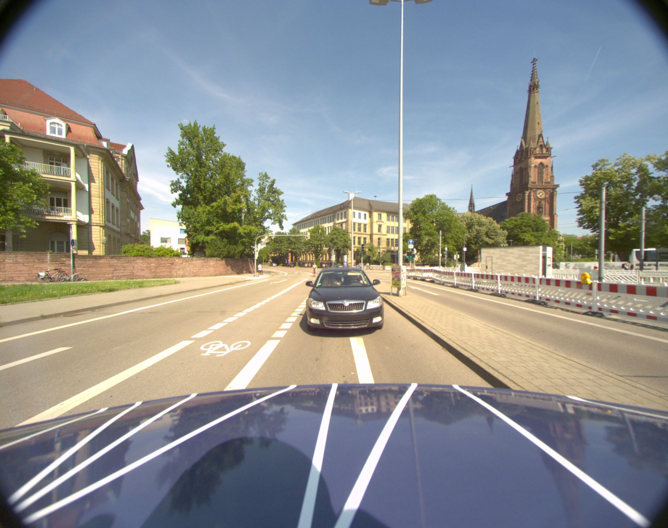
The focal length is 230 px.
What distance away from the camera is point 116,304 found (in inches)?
389

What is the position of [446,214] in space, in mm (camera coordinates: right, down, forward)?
(28739, -13485, 60824)

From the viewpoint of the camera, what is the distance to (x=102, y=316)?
8216 mm

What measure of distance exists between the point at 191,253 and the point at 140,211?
18.7 m

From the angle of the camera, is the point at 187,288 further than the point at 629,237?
No

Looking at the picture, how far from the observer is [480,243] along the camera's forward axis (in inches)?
2466

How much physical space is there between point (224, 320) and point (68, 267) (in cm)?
2142

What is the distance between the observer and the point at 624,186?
42.5 meters

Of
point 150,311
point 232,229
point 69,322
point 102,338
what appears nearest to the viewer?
point 102,338

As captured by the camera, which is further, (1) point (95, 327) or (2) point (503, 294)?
(2) point (503, 294)

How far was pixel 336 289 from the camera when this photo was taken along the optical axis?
6.21 meters

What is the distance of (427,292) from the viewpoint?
13.2 metres

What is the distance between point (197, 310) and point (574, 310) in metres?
13.4

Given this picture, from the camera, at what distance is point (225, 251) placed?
2970 cm

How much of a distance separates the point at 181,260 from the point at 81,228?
1424 cm

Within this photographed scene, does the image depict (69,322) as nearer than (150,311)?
Yes

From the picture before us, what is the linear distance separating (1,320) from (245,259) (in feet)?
93.3

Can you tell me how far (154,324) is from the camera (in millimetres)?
6920

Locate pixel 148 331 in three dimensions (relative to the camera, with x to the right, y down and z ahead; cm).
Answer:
(-491, 171, 616)

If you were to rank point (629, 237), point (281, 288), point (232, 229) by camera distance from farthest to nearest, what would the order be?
point (629, 237) > point (232, 229) > point (281, 288)

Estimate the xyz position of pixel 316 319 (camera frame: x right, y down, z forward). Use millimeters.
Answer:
(-387, 1064, 4718)

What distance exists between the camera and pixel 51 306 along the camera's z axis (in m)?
9.21

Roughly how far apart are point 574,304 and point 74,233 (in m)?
41.8
